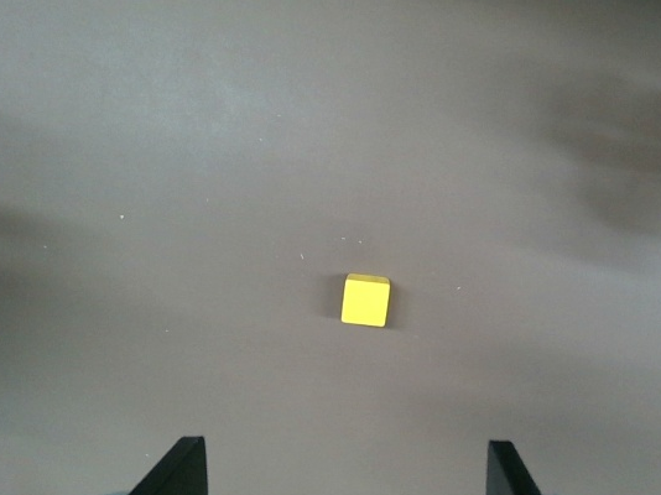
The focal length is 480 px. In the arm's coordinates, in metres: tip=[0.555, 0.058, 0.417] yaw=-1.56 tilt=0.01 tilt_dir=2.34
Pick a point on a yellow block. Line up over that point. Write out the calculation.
Yellow block: at (364, 307)
Spot straight below the gripper: (373, 290)
Offset right in the image: about -0.010 m
Offset up in the image: about -0.020 m
Image right, in the arm's axes = (cos(yaw), sin(yaw)) = (cos(-1.56), sin(-1.56)) = (0.011, -1.000)
Image up, in the arm's axes = (-sin(yaw), cos(yaw)) = (1.000, 0.011)
Move = offset right * image right + offset up * image up = -0.010 * (0.011, -1.000) + (-0.020) * (1.000, 0.011) = (-0.020, 0.010) m
Target = tip + move = (0.555, 0.058) + (-0.020, 0.010) = (0.535, 0.068) m
Distance to move = sqrt((-0.020)^2 + 0.010^2) = 0.022 m
Lined up before moving (within 0.02 m)? 0.022 >= 0.02, so no
